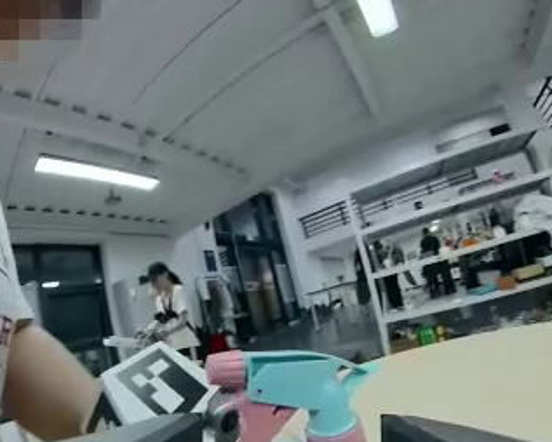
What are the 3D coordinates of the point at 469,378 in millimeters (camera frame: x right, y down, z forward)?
(373, 281, 368)

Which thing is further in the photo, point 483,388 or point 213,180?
point 213,180

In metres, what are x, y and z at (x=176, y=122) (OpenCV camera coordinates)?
(-0.958, -0.986, 2.533)

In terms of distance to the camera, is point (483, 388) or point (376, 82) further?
point (376, 82)

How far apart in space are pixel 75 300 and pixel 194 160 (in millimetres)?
2611

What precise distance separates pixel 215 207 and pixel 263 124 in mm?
1632

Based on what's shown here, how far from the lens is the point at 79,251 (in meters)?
3.521

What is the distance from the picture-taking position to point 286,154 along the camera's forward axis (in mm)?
3515

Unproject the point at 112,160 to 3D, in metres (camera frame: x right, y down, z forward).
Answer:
(-1.754, -0.713, 2.673)

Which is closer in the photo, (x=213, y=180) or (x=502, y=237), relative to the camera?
(x=502, y=237)

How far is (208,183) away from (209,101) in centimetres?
153.8

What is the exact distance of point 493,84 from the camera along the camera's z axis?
2388 millimetres

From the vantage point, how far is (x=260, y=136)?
3144mm

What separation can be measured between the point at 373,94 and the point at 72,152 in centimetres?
300.2

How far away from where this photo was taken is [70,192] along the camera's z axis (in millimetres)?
2849

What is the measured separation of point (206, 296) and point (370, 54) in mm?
4200

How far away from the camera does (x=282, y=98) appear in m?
2.639

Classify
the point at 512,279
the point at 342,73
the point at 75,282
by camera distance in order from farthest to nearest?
the point at 75,282, the point at 342,73, the point at 512,279

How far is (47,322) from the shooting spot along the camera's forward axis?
2733 mm

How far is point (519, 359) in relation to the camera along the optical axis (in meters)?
0.348

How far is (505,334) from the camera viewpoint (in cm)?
48.5

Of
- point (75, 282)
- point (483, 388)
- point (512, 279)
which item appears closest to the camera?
point (483, 388)

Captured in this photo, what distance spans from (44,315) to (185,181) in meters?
2.670
